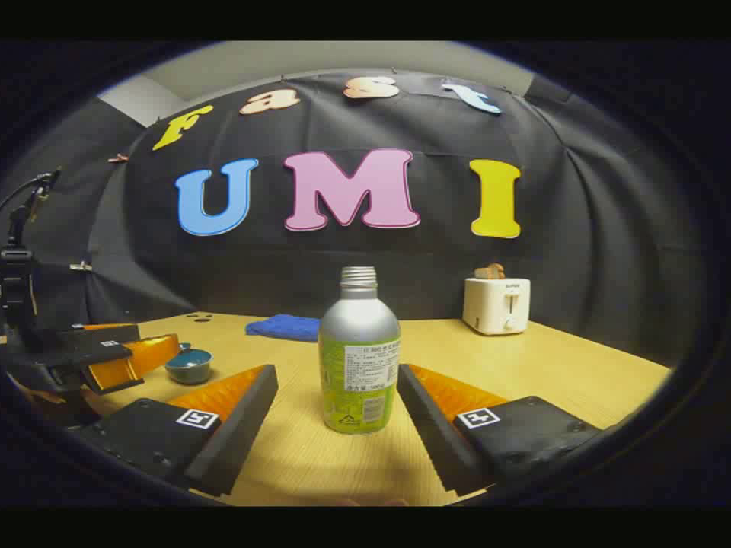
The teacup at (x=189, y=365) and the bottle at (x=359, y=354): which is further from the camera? the teacup
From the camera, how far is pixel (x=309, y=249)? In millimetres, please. 649 millimetres
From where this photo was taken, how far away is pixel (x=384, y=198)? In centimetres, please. 63.2 centimetres
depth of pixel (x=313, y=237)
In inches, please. 25.4 inches
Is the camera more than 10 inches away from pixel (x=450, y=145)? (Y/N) Y
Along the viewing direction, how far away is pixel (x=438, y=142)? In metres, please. 0.614 metres
